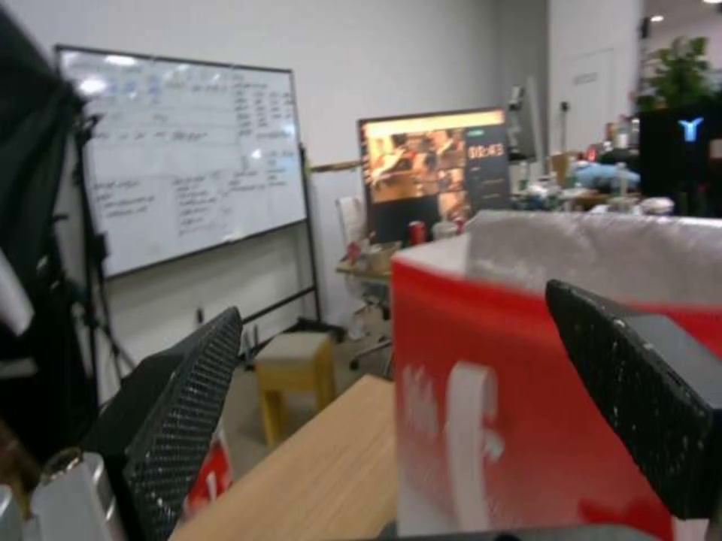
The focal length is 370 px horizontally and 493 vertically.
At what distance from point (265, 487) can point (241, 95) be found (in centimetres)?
224.1

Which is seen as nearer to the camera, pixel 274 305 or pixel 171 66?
pixel 171 66

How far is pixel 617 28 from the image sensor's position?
4112 mm

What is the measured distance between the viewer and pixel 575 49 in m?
4.43

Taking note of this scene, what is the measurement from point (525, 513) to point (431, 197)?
4.086 feet

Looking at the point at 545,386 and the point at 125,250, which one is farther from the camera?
the point at 125,250

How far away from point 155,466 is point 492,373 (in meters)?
0.20

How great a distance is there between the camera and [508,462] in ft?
0.78

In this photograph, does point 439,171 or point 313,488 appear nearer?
point 313,488

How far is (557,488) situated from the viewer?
217 mm

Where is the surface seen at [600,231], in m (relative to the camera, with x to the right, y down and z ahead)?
(0.233, -0.031, 0.349)

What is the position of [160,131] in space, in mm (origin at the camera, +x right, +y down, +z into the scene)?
(-1111, -599, 2039)

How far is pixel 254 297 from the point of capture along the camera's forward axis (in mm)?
2819

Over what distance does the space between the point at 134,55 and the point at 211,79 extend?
0.43 m

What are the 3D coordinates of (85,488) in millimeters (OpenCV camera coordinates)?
(-48, 28, 63)

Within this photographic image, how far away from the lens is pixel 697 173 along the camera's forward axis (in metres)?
1.37

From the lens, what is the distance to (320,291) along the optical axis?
303.6 cm

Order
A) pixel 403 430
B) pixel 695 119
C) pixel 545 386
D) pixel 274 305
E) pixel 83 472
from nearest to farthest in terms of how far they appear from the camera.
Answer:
pixel 83 472
pixel 545 386
pixel 403 430
pixel 695 119
pixel 274 305

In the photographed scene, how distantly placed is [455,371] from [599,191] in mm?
2380

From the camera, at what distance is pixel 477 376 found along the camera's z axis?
0.792ft

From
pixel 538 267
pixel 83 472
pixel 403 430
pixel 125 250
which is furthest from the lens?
pixel 125 250

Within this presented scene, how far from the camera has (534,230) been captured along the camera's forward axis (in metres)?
0.38

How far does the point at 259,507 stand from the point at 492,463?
0.41m
